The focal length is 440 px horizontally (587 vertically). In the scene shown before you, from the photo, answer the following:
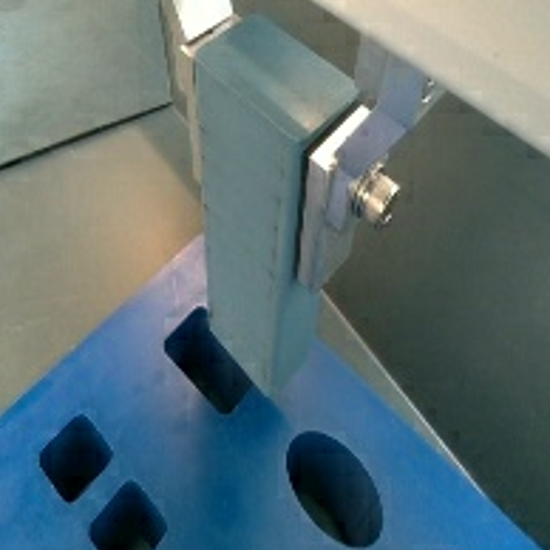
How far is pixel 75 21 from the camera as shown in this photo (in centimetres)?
35.3

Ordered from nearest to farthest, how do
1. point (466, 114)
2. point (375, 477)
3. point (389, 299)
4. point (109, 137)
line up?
1. point (375, 477)
2. point (466, 114)
3. point (389, 299)
4. point (109, 137)

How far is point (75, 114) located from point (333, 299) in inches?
9.24

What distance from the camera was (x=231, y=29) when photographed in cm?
12.3

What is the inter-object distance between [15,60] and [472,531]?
14.74 inches

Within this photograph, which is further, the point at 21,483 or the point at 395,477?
the point at 395,477

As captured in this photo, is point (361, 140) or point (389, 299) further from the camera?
point (389, 299)

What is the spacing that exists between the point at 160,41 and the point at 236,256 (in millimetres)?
307

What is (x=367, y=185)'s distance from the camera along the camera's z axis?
4.12 inches

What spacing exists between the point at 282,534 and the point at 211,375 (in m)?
0.093

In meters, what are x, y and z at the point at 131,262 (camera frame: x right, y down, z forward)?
(-0.098, -0.007, 0.299)

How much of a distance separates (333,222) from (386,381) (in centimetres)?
19.0

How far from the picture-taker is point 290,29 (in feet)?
0.994

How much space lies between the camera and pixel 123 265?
0.971 feet

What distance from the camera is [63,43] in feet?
1.139

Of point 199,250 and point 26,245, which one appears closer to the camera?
point 199,250

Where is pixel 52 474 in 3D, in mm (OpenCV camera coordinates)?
(-96, 65, 182)

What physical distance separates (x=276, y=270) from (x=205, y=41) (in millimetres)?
52

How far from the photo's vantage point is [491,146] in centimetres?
23.3

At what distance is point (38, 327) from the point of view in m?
0.259

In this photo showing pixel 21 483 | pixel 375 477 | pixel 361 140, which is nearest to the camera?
pixel 361 140

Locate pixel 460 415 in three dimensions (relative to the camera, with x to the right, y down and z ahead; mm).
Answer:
(107, 61, 260)

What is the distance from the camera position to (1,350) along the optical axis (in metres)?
0.247
